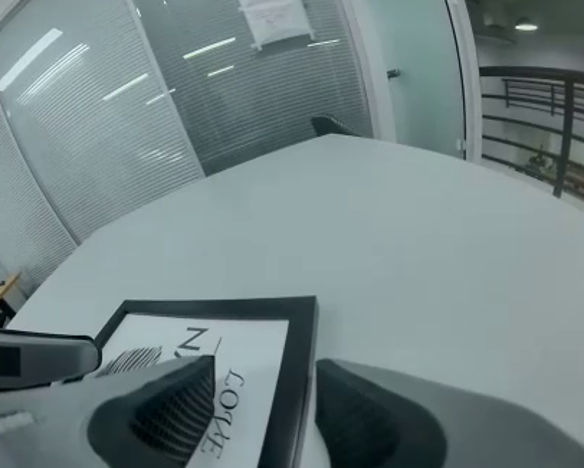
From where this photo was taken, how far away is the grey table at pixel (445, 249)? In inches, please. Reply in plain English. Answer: It's roughly 7.0 inches from the lens.
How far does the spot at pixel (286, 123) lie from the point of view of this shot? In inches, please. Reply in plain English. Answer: I'd estimate 47.7 inches.
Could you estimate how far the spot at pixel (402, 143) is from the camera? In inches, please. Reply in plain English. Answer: Approximately 93.0 inches.
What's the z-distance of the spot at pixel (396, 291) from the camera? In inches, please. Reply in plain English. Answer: The camera is 6.2 inches from the spot at pixel (396, 291).
